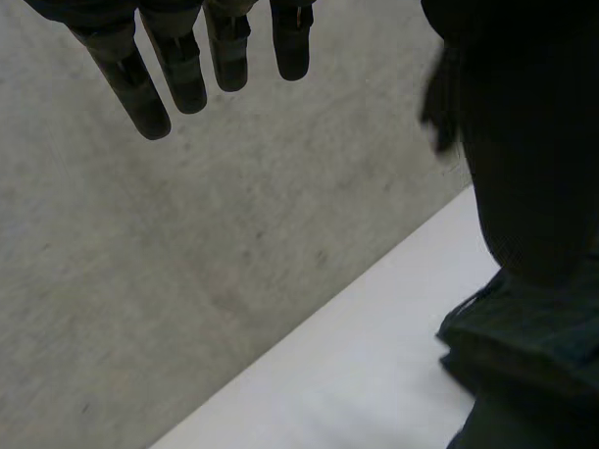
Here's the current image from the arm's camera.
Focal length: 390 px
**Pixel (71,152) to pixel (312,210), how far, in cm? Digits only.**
39.1

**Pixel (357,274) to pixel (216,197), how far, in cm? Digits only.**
29.5

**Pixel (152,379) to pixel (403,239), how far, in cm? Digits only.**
51.3

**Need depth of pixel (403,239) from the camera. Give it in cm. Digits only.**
77.2

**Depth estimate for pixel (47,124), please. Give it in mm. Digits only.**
553

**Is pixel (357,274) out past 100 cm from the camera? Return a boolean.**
False

